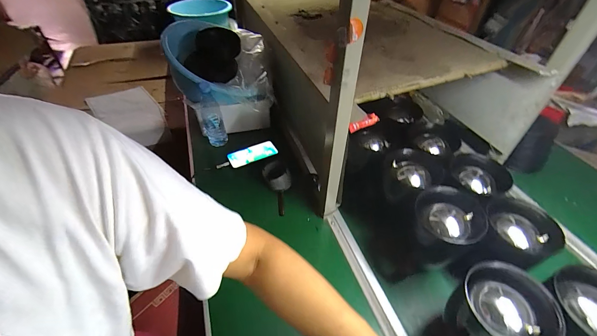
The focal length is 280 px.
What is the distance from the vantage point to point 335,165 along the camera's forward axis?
63.8cm

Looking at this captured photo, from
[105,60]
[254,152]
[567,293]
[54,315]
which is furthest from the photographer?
[105,60]

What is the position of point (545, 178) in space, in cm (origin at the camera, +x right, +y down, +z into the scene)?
(74.8, 3.2, 83.8)

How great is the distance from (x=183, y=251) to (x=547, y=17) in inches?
59.78

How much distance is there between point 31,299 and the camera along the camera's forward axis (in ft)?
0.564

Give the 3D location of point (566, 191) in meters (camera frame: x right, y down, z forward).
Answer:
(0.776, 0.067, 0.800)

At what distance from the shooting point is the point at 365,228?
702 mm

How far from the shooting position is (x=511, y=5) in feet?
3.602

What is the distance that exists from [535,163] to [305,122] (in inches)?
30.26

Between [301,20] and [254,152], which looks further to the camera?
[301,20]

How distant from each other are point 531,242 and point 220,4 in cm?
191.2

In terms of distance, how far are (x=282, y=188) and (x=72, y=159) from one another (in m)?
0.624

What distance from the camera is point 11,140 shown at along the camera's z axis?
0.159 metres

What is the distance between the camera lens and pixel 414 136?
749 mm

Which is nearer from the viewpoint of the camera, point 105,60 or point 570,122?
point 570,122

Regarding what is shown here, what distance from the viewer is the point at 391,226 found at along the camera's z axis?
2.206 ft

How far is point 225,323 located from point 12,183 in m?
0.473

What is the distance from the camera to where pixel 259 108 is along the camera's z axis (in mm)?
918

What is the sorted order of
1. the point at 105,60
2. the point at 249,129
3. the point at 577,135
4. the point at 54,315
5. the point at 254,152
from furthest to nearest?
the point at 105,60, the point at 577,135, the point at 249,129, the point at 254,152, the point at 54,315

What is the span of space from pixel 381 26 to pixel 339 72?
69.3 centimetres

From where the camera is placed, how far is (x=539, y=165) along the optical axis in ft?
2.897

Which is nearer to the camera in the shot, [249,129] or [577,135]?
[249,129]

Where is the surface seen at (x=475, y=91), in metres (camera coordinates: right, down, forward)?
(0.542, -0.234, 0.848)
